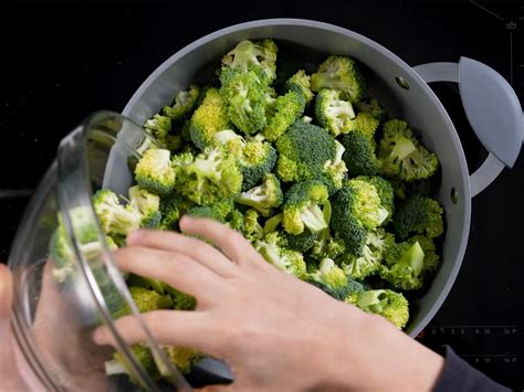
### For this image, determine the depth of the broccoli floret seen at (210, 177). Answer in cm. Roughly is fine. Don't use digits.
Seventy-three centimetres.

### I'd like to know the width of the broccoli floret seen at (210, 177). Answer in cm. Roughly is fine. Don't use digits.
Four centimetres.

### From where this photo was taken, how far away is the pot handle seen at (484, 113), in cm? Roughly is fine. Don't use digits.
Seventy-six centimetres.

### How far is the broccoli floret seen at (210, 177) away from the pot handle seen at (484, 113), in cm? Roughly is fine. Don't use digits.
Twenty centimetres.

